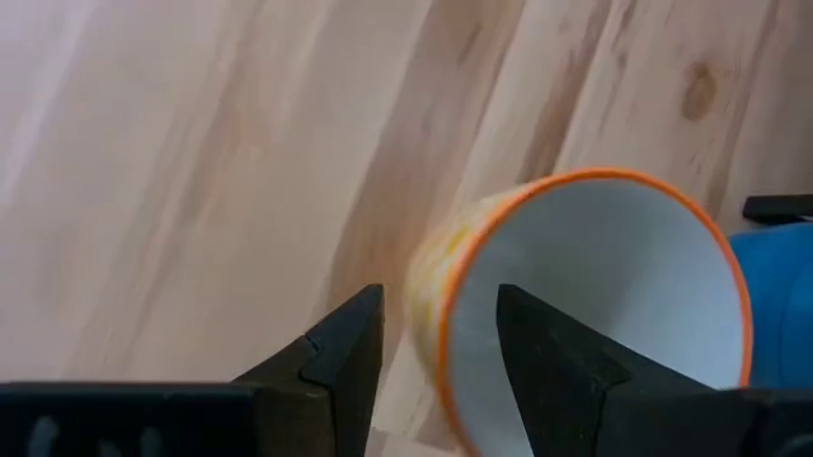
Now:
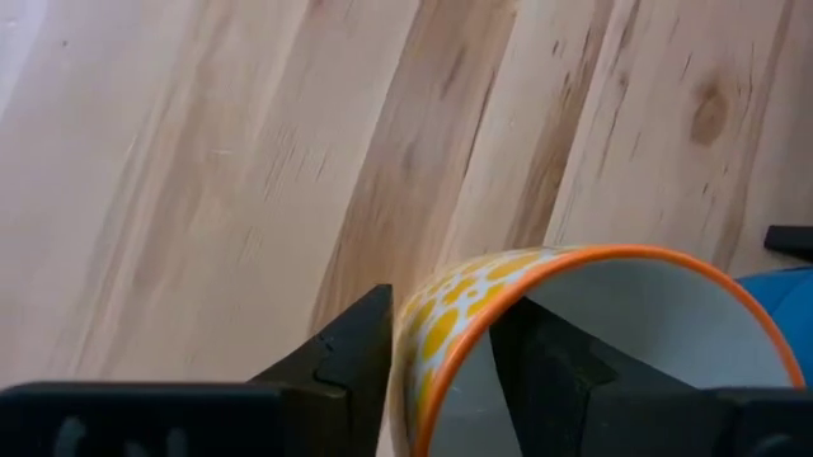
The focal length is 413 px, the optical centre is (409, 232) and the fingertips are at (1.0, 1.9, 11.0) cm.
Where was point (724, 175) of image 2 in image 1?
[710, 148]
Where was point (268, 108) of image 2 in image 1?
[303, 69]
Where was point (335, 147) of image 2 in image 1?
[361, 108]
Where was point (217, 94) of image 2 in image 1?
[259, 53]
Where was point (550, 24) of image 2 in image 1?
[558, 5]
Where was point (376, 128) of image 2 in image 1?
[398, 93]
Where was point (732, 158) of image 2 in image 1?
[718, 133]
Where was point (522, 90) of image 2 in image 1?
[531, 63]
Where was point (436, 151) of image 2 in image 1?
[451, 115]
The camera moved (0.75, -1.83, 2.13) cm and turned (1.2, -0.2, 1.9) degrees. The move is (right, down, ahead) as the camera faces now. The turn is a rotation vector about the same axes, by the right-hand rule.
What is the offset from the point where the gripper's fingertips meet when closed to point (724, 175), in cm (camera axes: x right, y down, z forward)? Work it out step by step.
Match in image 1: (710, 148)
Lens distortion: small
Corrected for the turn = (710, 148) rotated by (-1.2, 0.2, -1.9) degrees = (708, 147)
Parallax in y = 147 - 175 = -28 px
Pixels from centre = 147 - 232 = -85 px
Depth = (focal length · move down - pixels from centre · move ahead) / parallax = (413 · (-1.83) - (-85) · 2.13) / (-28) = (-755.79 - (-181.05)) / (-28) = -574.74 / (-28) = 20.5 cm
Right of the camera ≈ 15.9 cm
Down from the camera ≈ -2.8 cm
From the fingertips = (right, down, depth) - fingertips = (15.9, -2.8, 20.5) - (1.0, 1.9, 11.0) = (14.9, -4.7, 9.5) cm
Between the fingers? no
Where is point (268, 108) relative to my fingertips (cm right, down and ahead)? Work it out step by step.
Match in image 1: (303, 69)
Lens distortion: small
Corrected for the turn = (303, 69) rotated by (-1.2, 0.2, -1.9) degrees = (300, 83)
Parallax in x = 300 - 268 = 32 px
Pixels from centre = 300 - 409 = -109 px
Depth = (focal length · move right - pixels from centre · move ahead) / parallax = (413 · 0.75 - (-109) · 2.13) / 32 = (309.75 - (-232.17)) / 32 = 541.92 / 32 = 16.9 cm
Right of the camera = (x - centre x) · depth / focal length = (268 - 409) · 16.9 / 413 = -5.8 cm
Down from the camera = (y - centre y) · depth / focal length = (108 - 232) · 16.9 / 413 = -5.1 cm
From the fingertips = (right, down, depth) - fingertips = (-5.8, -5.1, 16.9) - (1.0, 1.9, 11.0) = (-6.8, -7.0, 5.9) cm
Between the fingers? no
